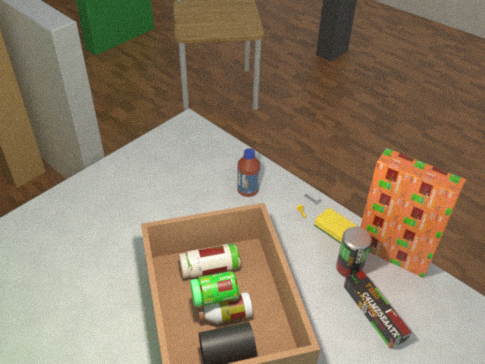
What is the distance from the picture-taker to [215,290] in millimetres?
1170

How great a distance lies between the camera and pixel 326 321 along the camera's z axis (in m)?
1.247

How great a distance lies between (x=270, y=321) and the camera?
1242 millimetres

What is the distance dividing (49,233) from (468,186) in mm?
1999

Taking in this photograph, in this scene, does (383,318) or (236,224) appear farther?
(236,224)

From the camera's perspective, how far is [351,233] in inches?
50.15

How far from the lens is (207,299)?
1.168 metres

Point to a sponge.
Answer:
[333, 224]

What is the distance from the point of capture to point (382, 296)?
4.115ft

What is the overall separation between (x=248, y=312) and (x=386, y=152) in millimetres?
464

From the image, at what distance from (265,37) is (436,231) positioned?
260.1 centimetres

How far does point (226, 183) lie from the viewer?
1558 millimetres

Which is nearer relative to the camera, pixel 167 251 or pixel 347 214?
pixel 167 251

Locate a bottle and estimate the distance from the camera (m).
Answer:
(227, 310), 1.204 m

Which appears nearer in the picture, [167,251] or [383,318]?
[383,318]

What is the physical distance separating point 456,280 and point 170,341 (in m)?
0.697

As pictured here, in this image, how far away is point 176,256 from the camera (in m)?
1.366

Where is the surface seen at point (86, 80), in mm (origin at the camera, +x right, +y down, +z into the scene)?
(-604, -391, 2131)

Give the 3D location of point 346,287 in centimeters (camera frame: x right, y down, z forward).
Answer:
(24.6, 24.9, 130.1)
